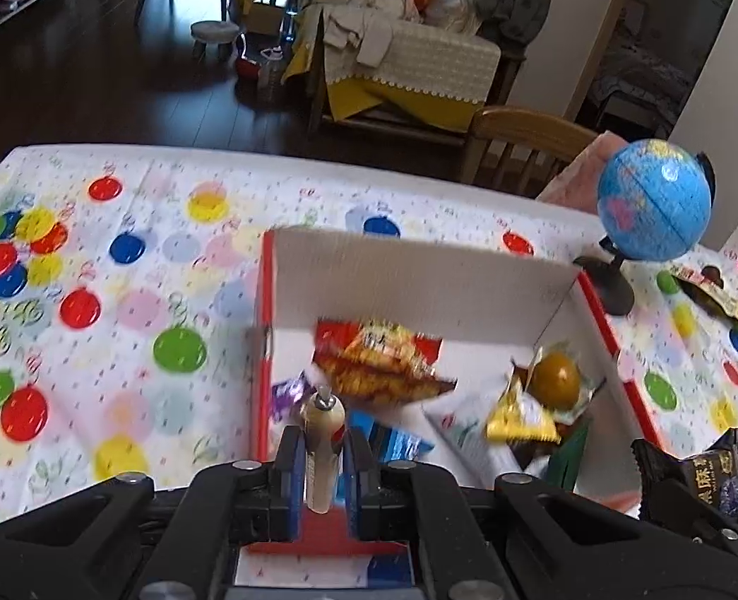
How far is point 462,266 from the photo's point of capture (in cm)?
42.3

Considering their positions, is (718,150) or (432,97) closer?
(718,150)

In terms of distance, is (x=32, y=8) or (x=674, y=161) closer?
(x=674, y=161)

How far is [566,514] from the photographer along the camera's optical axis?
8.4cm

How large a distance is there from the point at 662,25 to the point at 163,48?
4233 mm

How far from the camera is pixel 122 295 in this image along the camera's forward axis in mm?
427

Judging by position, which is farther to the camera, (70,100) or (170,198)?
(70,100)

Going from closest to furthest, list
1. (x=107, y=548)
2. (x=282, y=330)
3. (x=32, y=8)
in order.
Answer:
(x=107, y=548) → (x=282, y=330) → (x=32, y=8)

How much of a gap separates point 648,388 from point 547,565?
0.53 metres

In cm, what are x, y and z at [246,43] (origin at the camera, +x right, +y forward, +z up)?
(-62.8, 254.4, 137.9)

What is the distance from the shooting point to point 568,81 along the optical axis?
204.2 centimetres

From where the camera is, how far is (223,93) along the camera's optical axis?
90.92 inches

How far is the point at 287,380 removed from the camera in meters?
0.41

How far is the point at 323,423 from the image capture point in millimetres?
131

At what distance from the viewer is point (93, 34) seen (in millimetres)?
2601

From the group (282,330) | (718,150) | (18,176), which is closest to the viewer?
(282,330)

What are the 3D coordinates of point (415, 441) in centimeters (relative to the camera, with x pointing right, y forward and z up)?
(3.3, 36.0, -9.8)

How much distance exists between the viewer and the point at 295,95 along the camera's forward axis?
2.27 meters

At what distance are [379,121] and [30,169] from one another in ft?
5.70

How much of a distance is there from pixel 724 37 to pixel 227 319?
1265 millimetres

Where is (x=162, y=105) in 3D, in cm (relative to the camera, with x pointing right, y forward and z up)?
(-91.2, 213.2, 88.1)

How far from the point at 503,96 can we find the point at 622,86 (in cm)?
160.6

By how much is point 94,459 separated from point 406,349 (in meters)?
0.24
